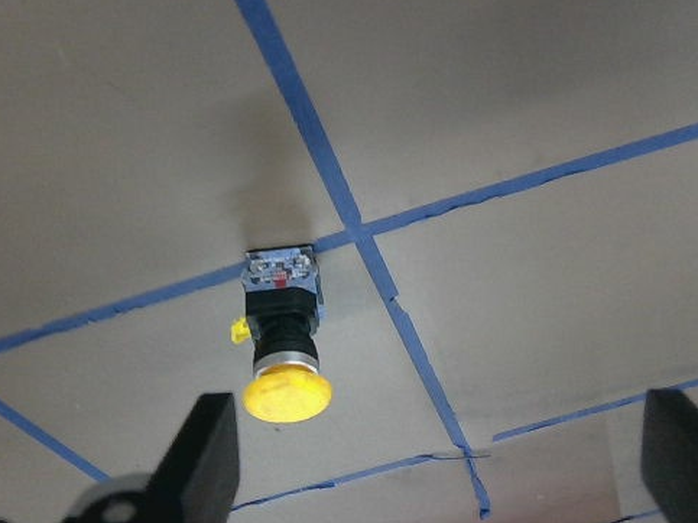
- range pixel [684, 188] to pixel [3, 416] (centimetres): 40.8
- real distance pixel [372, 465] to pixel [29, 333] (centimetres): 26.4
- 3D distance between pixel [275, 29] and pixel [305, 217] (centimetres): 9.8
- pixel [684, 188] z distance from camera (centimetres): 33.4
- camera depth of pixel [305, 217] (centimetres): 32.6
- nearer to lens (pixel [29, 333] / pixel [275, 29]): pixel [275, 29]
